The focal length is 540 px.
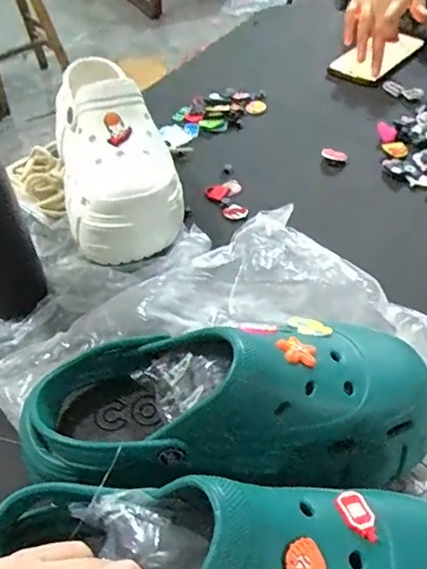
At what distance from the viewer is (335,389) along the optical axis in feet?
1.02

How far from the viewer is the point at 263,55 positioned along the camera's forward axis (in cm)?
89.2

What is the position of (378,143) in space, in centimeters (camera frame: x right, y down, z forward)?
(19.5, -16.2, 67.2)

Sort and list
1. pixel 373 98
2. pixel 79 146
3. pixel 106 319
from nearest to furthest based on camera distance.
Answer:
pixel 106 319 < pixel 79 146 < pixel 373 98

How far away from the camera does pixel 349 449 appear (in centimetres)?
31.9

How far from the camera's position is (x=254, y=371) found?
29.0 cm

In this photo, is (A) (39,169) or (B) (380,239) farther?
(A) (39,169)

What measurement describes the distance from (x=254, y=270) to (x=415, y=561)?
0.28 metres

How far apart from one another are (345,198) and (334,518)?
41.1 cm

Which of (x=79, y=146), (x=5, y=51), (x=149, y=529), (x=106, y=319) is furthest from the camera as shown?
(x=5, y=51)

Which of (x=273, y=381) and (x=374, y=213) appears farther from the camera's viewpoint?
(x=374, y=213)

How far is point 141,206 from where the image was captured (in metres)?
0.51

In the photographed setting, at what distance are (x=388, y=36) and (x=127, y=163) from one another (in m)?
0.46

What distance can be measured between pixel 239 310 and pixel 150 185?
14.1 cm

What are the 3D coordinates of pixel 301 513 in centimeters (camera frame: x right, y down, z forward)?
(4.3, 11.2, 25.2)

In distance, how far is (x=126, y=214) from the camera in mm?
507

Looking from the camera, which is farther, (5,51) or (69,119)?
(5,51)

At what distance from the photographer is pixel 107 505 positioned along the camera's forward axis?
263mm

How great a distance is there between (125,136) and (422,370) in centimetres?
33.5

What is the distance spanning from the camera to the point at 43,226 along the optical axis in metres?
0.55

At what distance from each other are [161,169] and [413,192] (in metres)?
0.28

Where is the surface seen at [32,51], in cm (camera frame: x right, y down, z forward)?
(-72.3, -91.3, 234.1)

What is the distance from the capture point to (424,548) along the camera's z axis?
25.2 cm
